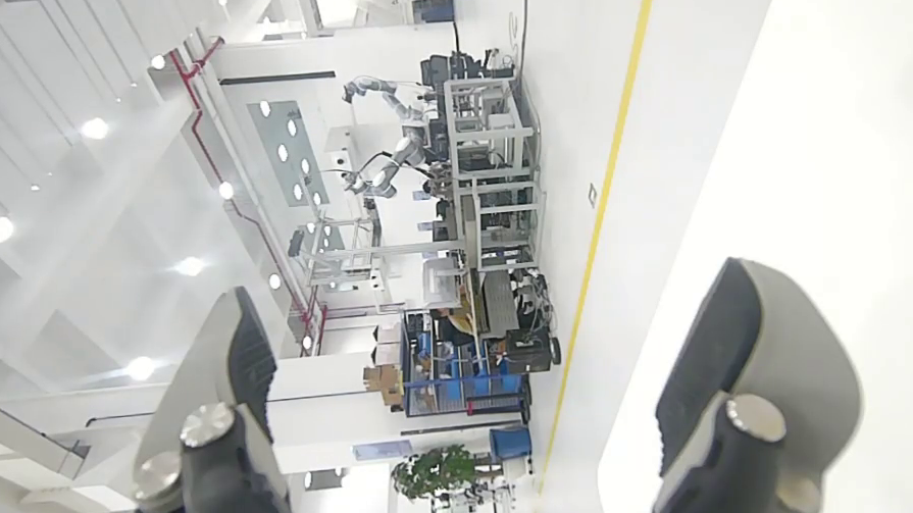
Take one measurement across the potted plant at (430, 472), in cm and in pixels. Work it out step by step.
Actual size ≈ 108.6 cm
Edges: (393, 482), (475, 461)
Apparent size = √((475 - 393)² + (482 - 461)²) = 85 px
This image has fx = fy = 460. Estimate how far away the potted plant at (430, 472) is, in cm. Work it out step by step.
Distance from the camera = focal length · actual size / apparent size = 460 · 108.6 / 85 = 587.7 cm
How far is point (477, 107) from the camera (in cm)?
409.2
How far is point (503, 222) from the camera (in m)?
4.514
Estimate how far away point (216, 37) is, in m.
6.031
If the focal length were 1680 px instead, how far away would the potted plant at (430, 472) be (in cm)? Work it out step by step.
Distance from the camera = focal length · actual size / apparent size = 1680 · 108.6 / 85 = 2146.4 cm
